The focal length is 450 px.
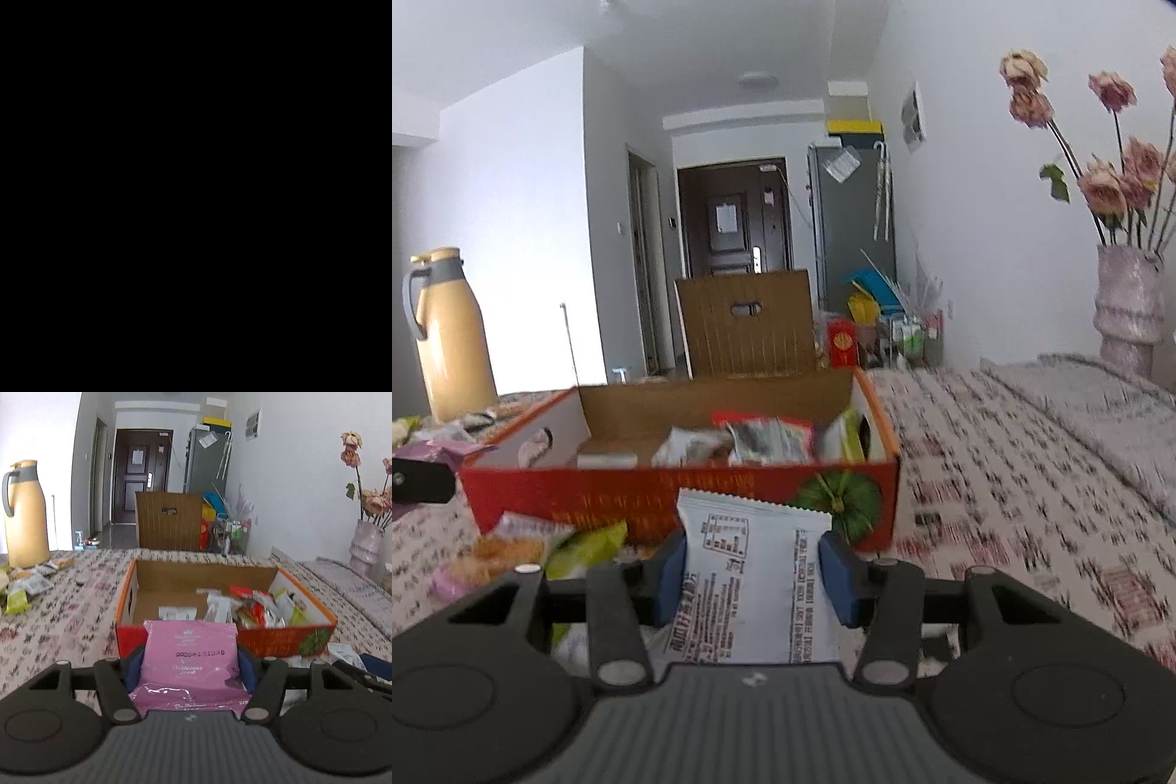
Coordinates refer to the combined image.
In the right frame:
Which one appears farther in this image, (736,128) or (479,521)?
(736,128)

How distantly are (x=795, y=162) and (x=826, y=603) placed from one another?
4974mm

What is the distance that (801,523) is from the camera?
0.13 meters

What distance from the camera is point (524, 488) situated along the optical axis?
0.27 meters

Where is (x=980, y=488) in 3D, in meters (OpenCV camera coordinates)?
(0.168, 0.079, 0.349)

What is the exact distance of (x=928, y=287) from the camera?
7.285ft

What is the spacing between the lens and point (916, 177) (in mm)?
2199

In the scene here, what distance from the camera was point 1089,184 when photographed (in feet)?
1.42

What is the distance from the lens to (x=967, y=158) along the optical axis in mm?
1452

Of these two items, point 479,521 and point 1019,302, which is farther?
point 1019,302

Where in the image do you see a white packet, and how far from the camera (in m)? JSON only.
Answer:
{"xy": [754, 578], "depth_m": 0.114}

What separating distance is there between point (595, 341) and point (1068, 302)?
266.6 cm

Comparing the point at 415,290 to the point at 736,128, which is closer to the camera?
the point at 415,290

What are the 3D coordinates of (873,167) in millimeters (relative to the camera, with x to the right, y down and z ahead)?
(638, -1579, 2825)

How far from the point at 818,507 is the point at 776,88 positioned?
14.393 feet

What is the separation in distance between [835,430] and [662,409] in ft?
0.68

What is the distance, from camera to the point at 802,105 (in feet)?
12.86

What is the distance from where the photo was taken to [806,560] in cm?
12.0
